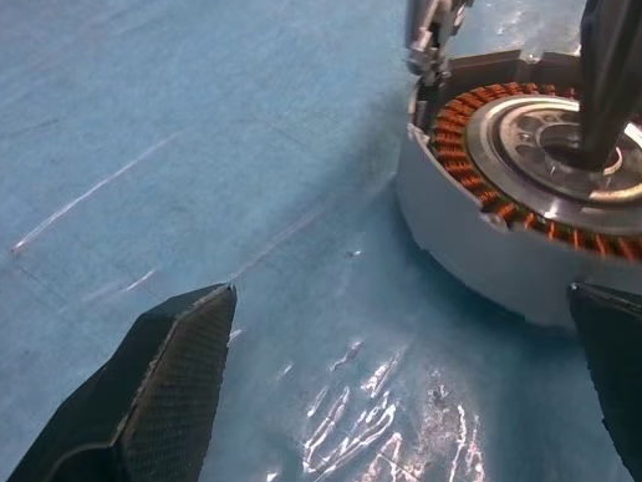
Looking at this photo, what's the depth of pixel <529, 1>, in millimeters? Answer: 228mm
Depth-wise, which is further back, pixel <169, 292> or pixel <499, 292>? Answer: pixel <169, 292>
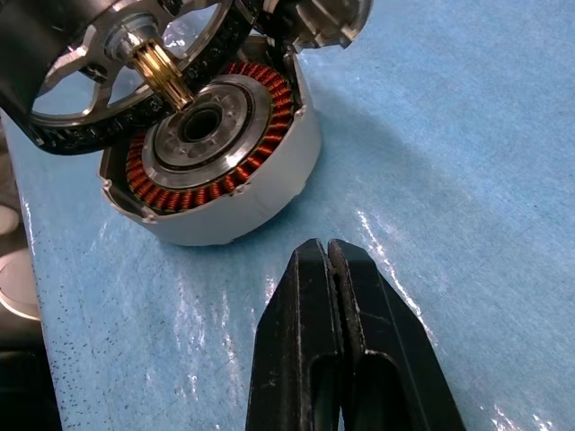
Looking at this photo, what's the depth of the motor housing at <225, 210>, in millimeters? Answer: 126mm
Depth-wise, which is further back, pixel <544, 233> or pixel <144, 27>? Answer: pixel <544, 233>
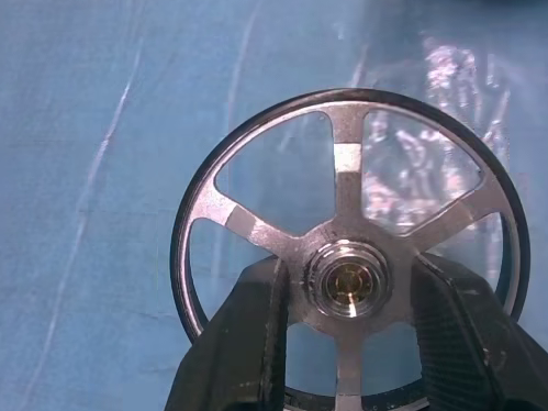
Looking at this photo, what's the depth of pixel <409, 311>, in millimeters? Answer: 94mm
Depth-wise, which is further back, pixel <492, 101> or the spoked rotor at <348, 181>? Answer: pixel <492, 101>
